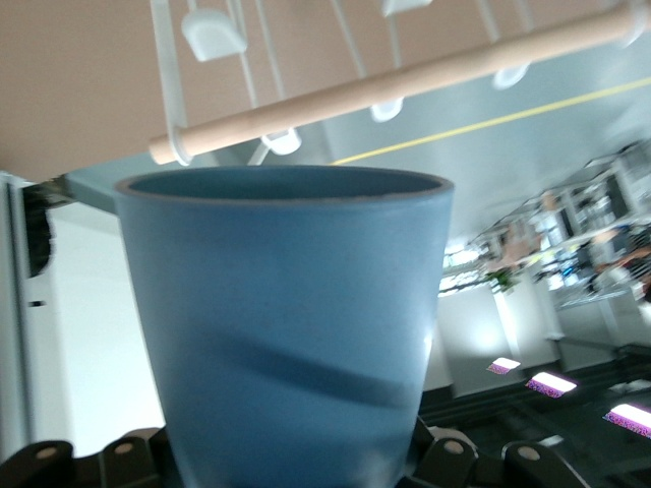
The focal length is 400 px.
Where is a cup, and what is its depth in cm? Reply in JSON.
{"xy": [286, 280], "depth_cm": 6.6}
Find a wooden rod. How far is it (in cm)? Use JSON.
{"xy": [608, 25], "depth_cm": 18.1}
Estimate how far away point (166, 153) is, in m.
0.197
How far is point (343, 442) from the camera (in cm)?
8.3
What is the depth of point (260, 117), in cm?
19.5
